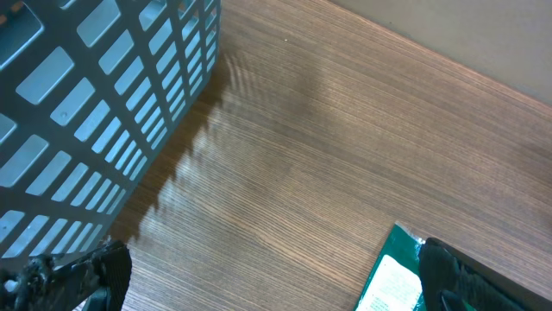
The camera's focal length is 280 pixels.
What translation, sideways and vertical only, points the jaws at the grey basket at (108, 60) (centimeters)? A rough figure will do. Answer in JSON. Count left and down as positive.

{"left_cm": 9, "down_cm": -5}

